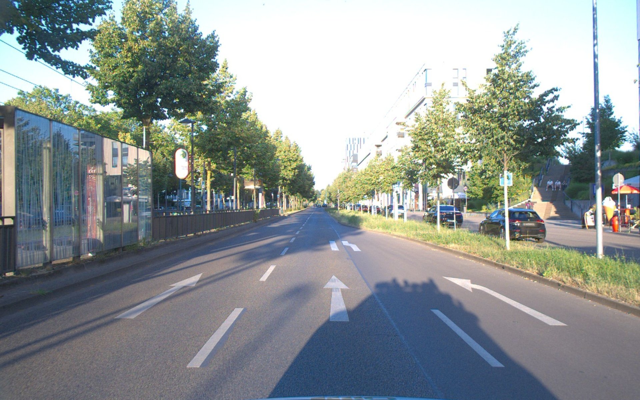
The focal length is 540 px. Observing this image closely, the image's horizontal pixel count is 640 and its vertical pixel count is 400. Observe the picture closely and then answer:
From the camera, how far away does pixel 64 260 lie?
34.9 ft

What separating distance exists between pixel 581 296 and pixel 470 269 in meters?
4.22

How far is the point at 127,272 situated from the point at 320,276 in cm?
424

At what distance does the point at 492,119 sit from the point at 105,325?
47.9 feet

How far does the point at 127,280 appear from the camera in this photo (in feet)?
36.1

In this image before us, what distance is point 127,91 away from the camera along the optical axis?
16.2 metres

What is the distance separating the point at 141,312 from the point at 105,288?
2577 mm

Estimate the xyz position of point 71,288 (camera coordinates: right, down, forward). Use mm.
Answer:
(-4330, 1487, 9170)

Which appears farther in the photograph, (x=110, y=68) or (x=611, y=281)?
(x=110, y=68)

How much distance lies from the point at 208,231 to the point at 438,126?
40.8ft

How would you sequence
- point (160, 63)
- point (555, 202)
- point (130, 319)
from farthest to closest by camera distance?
point (555, 202), point (160, 63), point (130, 319)

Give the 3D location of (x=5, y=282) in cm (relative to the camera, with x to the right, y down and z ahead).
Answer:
(-504, 128, 848)

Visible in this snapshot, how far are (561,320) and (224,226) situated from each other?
22260 mm

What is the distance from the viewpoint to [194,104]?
665 inches

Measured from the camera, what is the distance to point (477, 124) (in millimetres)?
18504

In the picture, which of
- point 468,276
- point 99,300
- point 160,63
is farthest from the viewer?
point 160,63

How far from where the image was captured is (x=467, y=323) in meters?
7.29

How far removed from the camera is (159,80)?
53.2 feet

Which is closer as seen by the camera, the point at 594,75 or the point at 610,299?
the point at 610,299

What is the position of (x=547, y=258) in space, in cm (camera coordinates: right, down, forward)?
(556, 147, 1348)

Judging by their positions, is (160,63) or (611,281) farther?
(160,63)

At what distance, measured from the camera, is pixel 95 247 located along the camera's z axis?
12242mm

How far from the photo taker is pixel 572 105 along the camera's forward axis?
1776 cm
